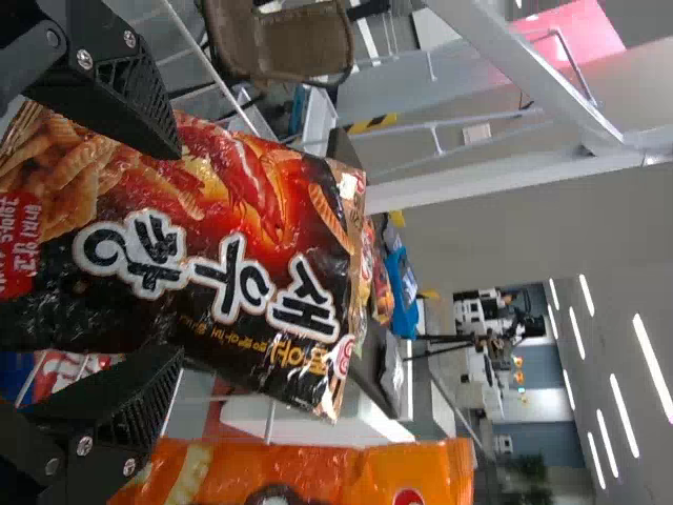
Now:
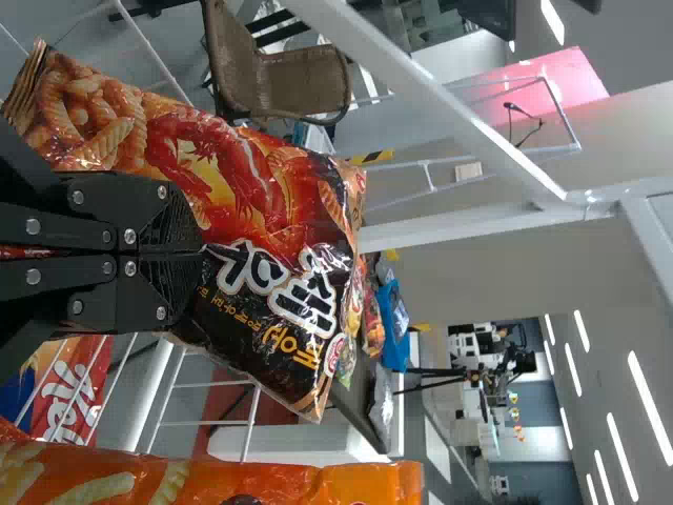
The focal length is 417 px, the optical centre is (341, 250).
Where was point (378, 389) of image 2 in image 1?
[388, 356]
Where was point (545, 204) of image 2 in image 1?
[599, 148]
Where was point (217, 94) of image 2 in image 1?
[214, 57]
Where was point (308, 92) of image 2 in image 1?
[309, 53]
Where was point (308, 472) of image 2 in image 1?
[347, 455]
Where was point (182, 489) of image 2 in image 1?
[205, 478]
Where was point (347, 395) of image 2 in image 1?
[360, 364]
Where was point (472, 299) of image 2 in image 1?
[480, 265]
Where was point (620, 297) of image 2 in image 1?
[631, 259]
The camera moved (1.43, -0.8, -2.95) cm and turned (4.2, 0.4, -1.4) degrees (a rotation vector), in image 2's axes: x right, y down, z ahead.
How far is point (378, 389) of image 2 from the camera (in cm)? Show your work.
In image 1: (388, 356)
Lens distortion: small
Corrected for the turn = (388, 356) rotated by (-4.2, -0.4, 1.4) degrees = (383, 390)
Shift in x = 383 − 378 = 5 px, too small to triangulate
Depth ≈ 135.6 cm
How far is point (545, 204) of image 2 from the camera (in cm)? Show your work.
In image 1: (599, 148)
Lens distortion: small
Corrected for the turn = (599, 148) rotated by (-4.2, -0.4, 1.4) degrees = (593, 186)
Shift in x = 593 − 545 = 48 px
Pixels from centre = 593 − 341 = 252 px
Depth = (focal length × move right − pixels from centre × move ahead) / shift = (417 × 1.43 − 252 × (-2.95)) / 48 = (596.31 − (-743.4)) / 48 = 1339.71 / 48 = 27.9 cm
